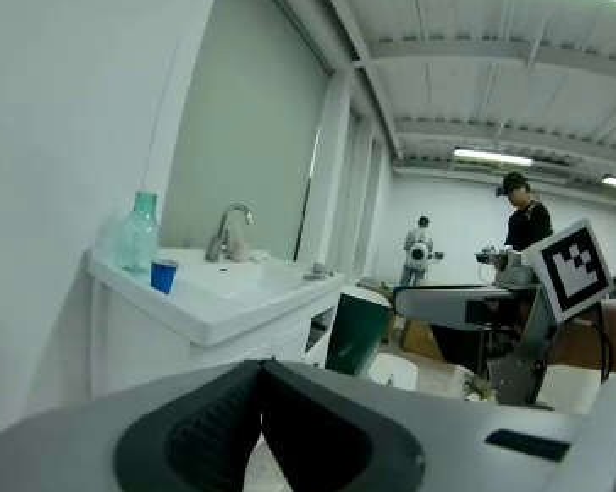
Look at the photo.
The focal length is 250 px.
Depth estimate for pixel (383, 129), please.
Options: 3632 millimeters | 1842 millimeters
3632 millimeters

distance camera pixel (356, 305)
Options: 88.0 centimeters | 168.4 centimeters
168.4 centimeters

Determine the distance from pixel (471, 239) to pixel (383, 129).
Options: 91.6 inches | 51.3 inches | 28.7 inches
91.6 inches

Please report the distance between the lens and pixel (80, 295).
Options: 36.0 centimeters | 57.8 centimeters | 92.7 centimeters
57.8 centimeters

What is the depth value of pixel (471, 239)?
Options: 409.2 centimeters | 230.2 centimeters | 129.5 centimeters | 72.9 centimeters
409.2 centimeters

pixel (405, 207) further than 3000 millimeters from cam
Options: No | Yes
Yes

